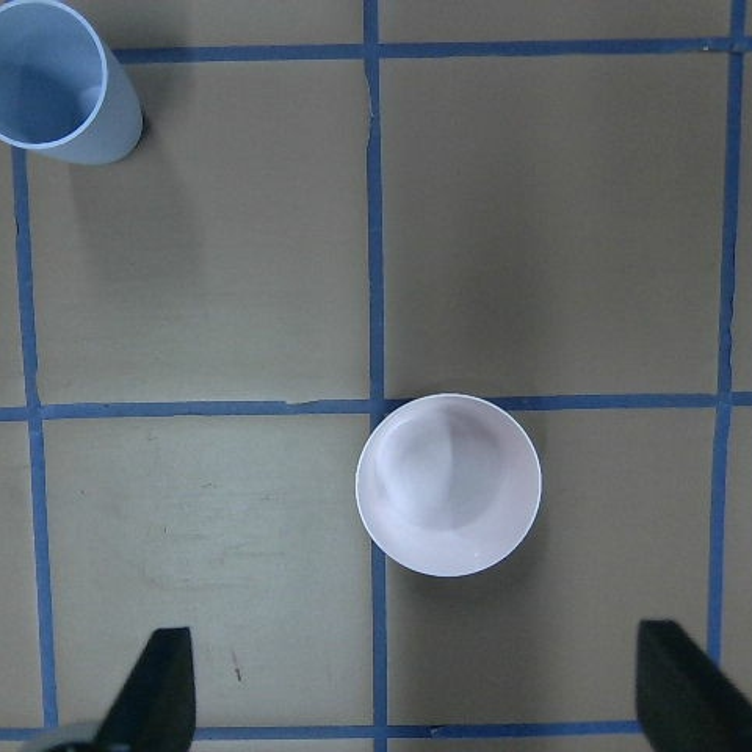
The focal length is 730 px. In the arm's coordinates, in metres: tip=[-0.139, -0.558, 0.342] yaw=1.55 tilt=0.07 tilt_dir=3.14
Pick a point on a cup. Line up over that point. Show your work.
Cup: at (44, 85)
Where the gripper would land: (377, 443)
Gap right in the picture ≈ -0.208 m
Gap up in the picture ≈ 0.234 m
Picture right, in the arm's axes = (cos(yaw), sin(yaw)) = (cos(1.55), sin(1.55)) = (0.021, 1.000)
Picture up, in the arm's axes = (-sin(yaw), cos(yaw)) = (-1.000, 0.021)
Move = gap right × picture right + gap up × picture up = -0.208 × (0.021, 1.000) + 0.234 × (-1.000, 0.021) = (-0.238, -0.203) m
New position = tip + move = (-0.139, -0.558) + (-0.238, -0.203) = (-0.377, -0.761) m
Length of the move = √((-0.238)² + (-0.203)²) = 0.313 m
Already lined up (within 0.02 m)? 0.313 ≥ 0.02, so no
